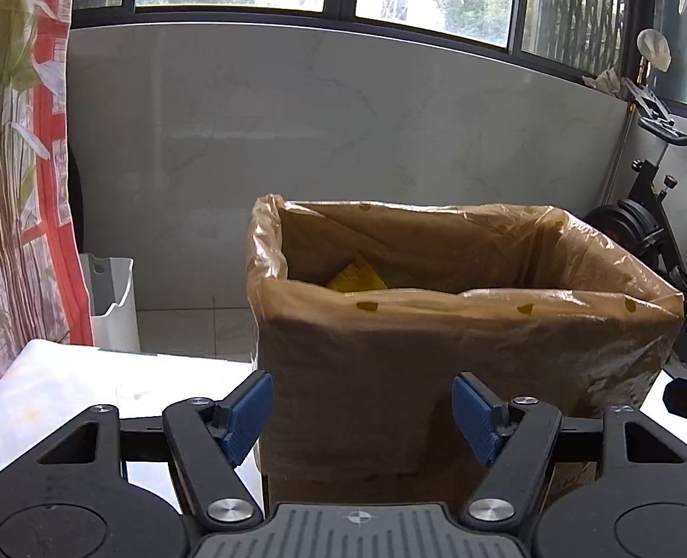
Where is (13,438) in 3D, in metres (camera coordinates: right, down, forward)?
(-0.335, 0.161, 0.334)

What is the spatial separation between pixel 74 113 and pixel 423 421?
1.388 meters

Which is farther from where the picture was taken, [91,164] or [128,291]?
[91,164]

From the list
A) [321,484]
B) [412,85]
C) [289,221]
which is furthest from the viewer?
[412,85]

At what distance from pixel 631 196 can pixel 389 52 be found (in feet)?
3.498

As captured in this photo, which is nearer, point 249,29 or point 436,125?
point 249,29

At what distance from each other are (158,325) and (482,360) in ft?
4.624

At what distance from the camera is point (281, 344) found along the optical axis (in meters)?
0.211

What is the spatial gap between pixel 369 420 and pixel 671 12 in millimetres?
2392

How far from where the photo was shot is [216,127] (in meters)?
1.292

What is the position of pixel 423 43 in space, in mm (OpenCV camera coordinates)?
(286, -859, 1438)

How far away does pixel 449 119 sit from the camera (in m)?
1.476

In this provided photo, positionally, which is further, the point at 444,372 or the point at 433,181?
the point at 433,181

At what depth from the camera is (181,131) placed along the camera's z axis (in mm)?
1264

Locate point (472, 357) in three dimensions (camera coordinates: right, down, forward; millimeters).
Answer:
(68, 42, 226)

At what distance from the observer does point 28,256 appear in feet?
1.722

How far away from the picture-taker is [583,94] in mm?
1554

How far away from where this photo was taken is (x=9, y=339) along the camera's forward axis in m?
0.478

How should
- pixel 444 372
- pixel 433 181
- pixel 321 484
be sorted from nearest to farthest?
pixel 444 372 → pixel 321 484 → pixel 433 181

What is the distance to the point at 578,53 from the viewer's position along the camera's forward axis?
5.456 feet

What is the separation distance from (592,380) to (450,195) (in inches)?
56.61

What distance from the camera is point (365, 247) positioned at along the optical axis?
1.310 ft

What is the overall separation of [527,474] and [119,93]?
1436 millimetres
